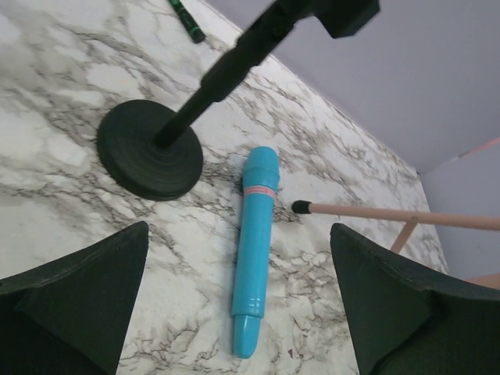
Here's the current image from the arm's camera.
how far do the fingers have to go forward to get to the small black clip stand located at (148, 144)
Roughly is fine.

14 cm

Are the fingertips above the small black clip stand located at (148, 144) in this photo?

no

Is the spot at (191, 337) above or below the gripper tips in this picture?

below

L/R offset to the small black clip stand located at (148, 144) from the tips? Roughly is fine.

left by 9 cm

